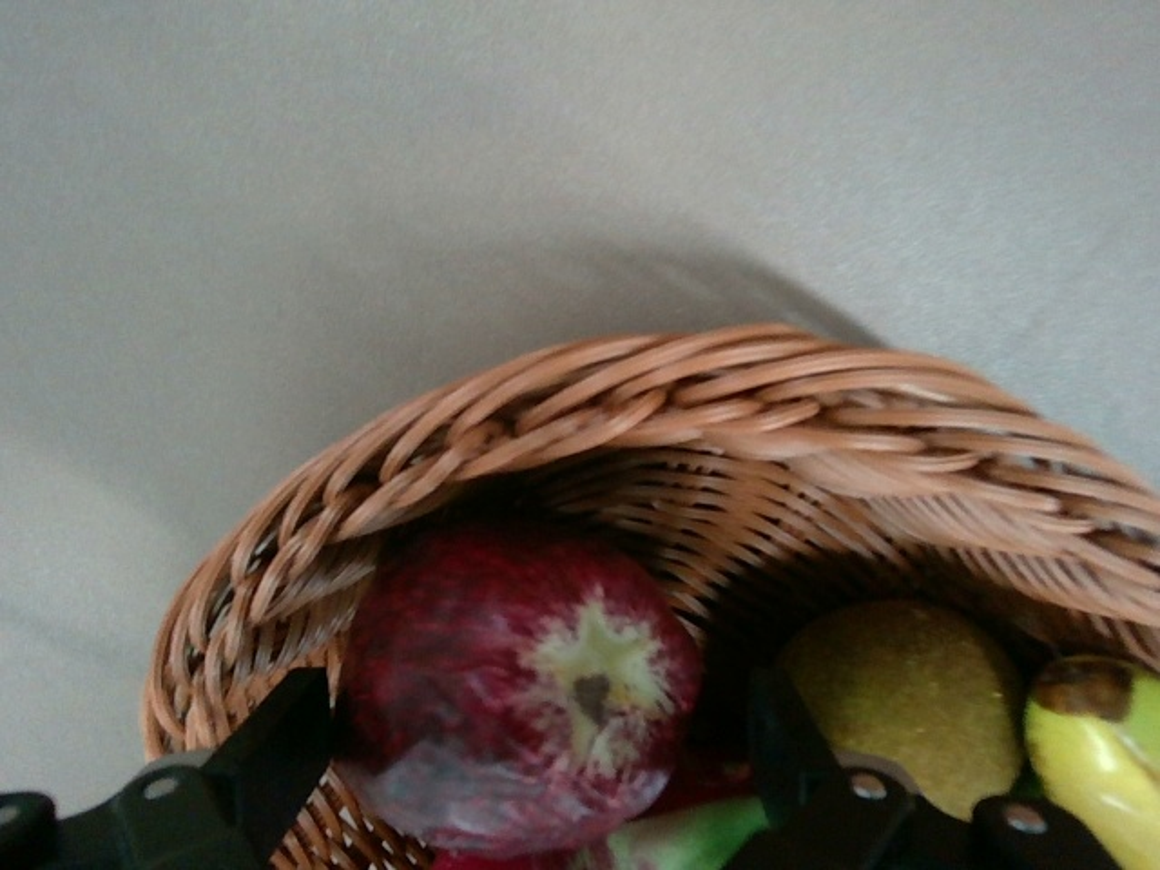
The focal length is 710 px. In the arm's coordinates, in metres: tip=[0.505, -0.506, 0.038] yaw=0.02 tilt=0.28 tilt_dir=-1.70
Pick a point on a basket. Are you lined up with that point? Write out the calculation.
Basket: pixel (791, 475)
Spot straight below the gripper: (541, 708)
Error right in the picture ≈ 0.060 m
Error up in the picture ≈ 0.047 m
Picture right, in the arm's axes = (cos(yaw), sin(yaw)) = (cos(0.02), sin(0.02)) = (1.000, 0.020)
Picture up, in the arm's axes = (-sin(yaw), cos(yaw)) = (-0.020, 1.000)
Move = error right * picture right + error up * picture up = 0.060 * (1.000, 0.020) + 0.047 * (-0.020, 1.000) = (0.059, 0.048) m
Goal = tip + move = (0.505, -0.506) + (0.059, 0.048) = (0.564, -0.458) m
Distance to move = sqrt(0.059^2 + 0.048^2) = 0.076 m
Lined up (within 0.02 m)? 0.076 >= 0.02, so no
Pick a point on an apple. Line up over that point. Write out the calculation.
Apple: pixel (521, 678)
Spot straight below the gripper: (541, 708)
Error right in the picture ≈ 0.001 m
Error up in the picture ≈ 0.030 m
Picture right, in the arm's axes = (cos(yaw), sin(yaw)) = (cos(0.02), sin(0.02)) = (1.000, 0.020)
Picture up, in the arm's axes = (-sin(yaw), cos(yaw)) = (-0.020, 1.000)
Move = error right * picture right + error up * picture up = 0.001 * (1.000, 0.020) + 0.030 * (-0.020, 1.000) = (0.000, 0.030) m
Goal = tip + move = (0.505, -0.506) + (0.000, 0.030) = (0.505, -0.476) m
Distance to move = sqrt(0.000^2 + 0.030^2) = 0.030 m
Already lined up (within 0.02 m)? 0.030 >= 0.02, so no
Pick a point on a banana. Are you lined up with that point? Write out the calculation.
Banana: pixel (1093, 705)
Spot straight below the gripper: (541, 708)
Error right in the picture ≈ 0.115 m
Error up in the picture ≈ 0.014 m
Picture right, in the arm's axes = (cos(yaw), sin(yaw)) = (cos(0.02), sin(0.02)) = (1.000, 0.020)
Picture up, in the arm's axes = (-sin(yaw), cos(yaw)) = (-0.020, 1.000)
Move = error right * picture right + error up * picture up = 0.115 * (1.000, 0.020) + 0.014 * (-0.020, 1.000) = (0.115, 0.016) m
Goal = tip + move = (0.505, -0.506) + (0.115, 0.016) = (0.620, -0.490) m
Distance to move = sqrt(0.115^2 + 0.016^2) = 0.116 m
Lined up (within 0.02 m)? 0.116 >= 0.02, so no
